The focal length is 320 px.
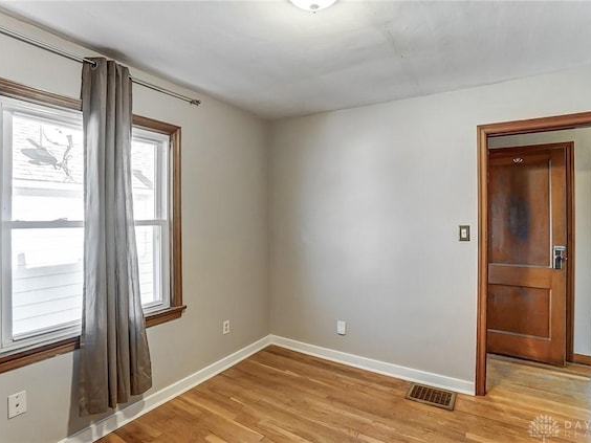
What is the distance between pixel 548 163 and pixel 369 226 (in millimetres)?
1818

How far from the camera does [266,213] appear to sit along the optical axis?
350 centimetres

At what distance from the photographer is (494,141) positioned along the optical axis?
3.14 m

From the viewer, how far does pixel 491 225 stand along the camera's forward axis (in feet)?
10.5

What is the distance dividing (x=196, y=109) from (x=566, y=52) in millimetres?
2574

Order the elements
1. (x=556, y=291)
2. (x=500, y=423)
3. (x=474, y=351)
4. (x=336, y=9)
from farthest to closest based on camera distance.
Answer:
(x=556, y=291), (x=474, y=351), (x=500, y=423), (x=336, y=9)

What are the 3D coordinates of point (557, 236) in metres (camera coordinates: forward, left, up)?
(2.91, -2.46, -0.14)

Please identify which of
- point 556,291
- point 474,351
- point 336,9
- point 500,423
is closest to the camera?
point 336,9

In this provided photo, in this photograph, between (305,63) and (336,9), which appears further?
(305,63)

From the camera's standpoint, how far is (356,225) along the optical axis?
117 inches

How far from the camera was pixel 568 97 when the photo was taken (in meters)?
2.10

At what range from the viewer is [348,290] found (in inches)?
120

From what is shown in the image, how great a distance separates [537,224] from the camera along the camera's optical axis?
3.00 meters

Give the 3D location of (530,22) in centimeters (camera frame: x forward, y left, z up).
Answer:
(158, -119, 101)

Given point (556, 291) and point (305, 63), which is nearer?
point (305, 63)

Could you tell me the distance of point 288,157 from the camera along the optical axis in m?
3.37

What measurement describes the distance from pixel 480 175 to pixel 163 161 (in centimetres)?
242

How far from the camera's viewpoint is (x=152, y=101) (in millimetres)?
2358

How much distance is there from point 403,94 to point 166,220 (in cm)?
215

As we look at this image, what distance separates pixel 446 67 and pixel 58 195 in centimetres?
255

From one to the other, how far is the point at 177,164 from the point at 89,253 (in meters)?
0.93

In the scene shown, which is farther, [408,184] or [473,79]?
[408,184]

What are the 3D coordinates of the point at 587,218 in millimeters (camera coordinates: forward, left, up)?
(2852, -2689, 29)
